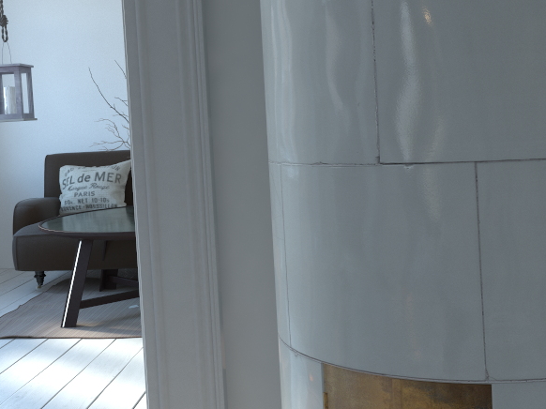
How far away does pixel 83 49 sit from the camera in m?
5.89

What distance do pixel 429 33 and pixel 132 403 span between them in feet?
7.43

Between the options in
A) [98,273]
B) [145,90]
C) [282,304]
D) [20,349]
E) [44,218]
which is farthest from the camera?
[98,273]

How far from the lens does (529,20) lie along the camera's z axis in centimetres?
114

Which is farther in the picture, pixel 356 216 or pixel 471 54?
pixel 356 216

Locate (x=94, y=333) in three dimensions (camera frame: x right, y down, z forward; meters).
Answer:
(-0.88, 0.63, 4.11)

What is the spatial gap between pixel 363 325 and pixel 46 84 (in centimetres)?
511

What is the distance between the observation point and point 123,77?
5.88 m

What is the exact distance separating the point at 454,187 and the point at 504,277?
145mm

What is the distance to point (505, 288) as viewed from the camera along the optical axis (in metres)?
1.19

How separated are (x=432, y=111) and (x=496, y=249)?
0.22m

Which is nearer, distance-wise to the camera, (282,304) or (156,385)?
(282,304)

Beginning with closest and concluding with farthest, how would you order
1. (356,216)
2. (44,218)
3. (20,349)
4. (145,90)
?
(356,216)
(145,90)
(20,349)
(44,218)

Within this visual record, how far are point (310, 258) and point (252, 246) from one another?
21.0 inches

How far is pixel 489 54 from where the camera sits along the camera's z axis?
1.15 metres

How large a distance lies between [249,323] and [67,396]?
1573mm

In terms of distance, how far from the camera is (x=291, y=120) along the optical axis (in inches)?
53.0

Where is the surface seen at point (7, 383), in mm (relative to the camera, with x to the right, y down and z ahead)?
(-1079, 723, 3399)

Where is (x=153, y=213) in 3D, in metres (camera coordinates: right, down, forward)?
(-0.26, 0.02, 1.82)

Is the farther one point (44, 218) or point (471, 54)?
point (44, 218)

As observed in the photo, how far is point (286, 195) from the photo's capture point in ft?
4.55

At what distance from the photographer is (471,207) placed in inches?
46.4

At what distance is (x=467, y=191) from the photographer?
1177 millimetres
